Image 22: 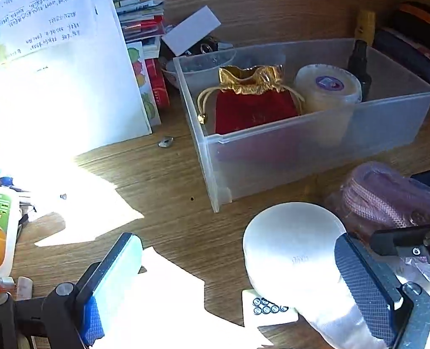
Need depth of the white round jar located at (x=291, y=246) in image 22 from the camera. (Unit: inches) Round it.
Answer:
Depth: 6 inches.
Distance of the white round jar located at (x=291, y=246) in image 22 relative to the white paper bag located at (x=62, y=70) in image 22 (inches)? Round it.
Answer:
Around 11 inches.
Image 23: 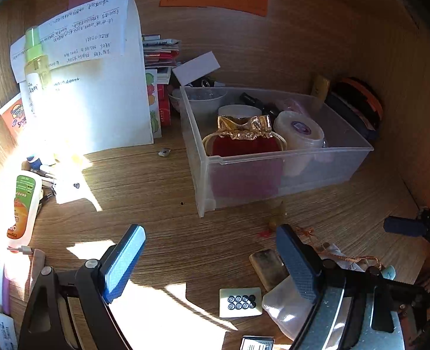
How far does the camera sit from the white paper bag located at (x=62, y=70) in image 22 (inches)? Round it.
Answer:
Maybe 9 inches.
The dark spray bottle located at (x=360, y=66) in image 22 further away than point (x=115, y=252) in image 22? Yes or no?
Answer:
yes
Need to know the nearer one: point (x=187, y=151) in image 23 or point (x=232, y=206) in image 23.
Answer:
Looks like point (x=232, y=206) in image 23.
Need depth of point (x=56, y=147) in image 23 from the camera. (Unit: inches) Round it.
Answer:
About 7 inches from the camera.
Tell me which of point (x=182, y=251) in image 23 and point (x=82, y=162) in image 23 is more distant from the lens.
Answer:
Looks like point (x=82, y=162) in image 23.
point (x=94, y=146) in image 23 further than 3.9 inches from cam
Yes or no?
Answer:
yes
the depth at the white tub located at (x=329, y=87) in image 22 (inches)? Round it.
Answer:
Looks like 8 inches.
